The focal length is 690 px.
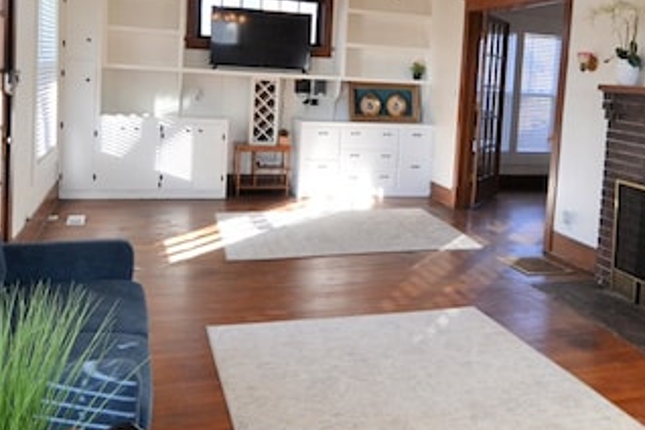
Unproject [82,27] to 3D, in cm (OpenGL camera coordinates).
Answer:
(-229, 183, -676)

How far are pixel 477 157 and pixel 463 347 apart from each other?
3.88m

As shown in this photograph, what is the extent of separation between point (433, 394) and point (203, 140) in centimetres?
464

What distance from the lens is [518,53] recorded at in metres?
8.24

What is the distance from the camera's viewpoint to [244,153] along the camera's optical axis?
7616 millimetres

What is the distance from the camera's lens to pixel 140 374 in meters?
2.15

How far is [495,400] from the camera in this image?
10.3 ft

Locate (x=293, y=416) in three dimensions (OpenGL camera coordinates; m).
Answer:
(-0.11, -0.82, -3.00)

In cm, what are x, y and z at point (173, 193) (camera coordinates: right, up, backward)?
(-150, 24, -730)

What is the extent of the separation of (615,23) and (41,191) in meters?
4.80

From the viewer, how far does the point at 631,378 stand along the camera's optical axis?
3.36 m

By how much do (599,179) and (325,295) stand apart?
7.19 ft

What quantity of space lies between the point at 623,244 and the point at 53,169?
5044 millimetres

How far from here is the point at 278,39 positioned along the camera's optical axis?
726 centimetres

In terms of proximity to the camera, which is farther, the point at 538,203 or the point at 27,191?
the point at 538,203

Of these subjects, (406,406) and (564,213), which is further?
(564,213)

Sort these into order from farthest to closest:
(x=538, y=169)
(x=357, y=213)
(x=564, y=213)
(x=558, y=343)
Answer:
(x=538, y=169)
(x=357, y=213)
(x=564, y=213)
(x=558, y=343)

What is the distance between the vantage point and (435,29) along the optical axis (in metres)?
7.74

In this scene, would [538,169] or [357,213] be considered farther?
[538,169]

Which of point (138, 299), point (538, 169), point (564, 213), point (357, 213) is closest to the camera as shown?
point (138, 299)

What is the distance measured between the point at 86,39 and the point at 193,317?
3.87 m

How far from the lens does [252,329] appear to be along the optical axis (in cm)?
391

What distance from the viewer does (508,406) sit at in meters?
3.07
